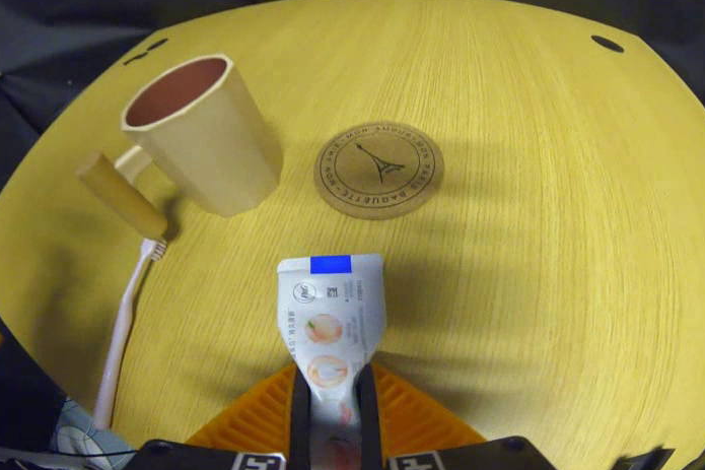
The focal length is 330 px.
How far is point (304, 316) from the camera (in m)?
0.126
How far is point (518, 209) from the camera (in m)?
0.177
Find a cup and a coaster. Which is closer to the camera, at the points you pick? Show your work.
Cup: at (196, 128), depth ≈ 15.3 cm
Coaster: at (376, 172), depth ≈ 21.4 cm
Compare the depths: 15.3 < 21.4
Closer: cup
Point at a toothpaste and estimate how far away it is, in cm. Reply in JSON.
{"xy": [332, 285], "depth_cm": 12.9}
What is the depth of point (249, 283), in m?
0.191
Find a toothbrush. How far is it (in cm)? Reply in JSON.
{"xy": [151, 245], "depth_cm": 20.9}
